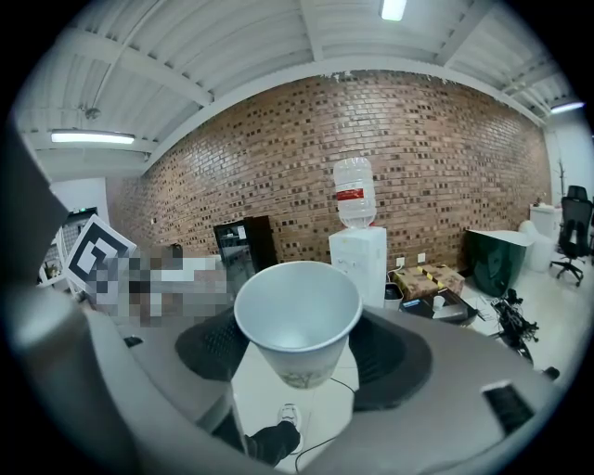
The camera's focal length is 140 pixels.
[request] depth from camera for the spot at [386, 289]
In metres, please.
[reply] 1.12m.
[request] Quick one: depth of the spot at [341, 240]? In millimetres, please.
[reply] 822mm.
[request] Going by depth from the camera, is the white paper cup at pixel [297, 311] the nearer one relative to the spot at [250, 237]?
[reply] Yes.
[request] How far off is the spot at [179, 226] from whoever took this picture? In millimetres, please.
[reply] 1754mm.
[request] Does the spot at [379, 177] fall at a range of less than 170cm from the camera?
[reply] Yes.
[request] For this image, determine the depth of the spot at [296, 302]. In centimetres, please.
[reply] 10cm.
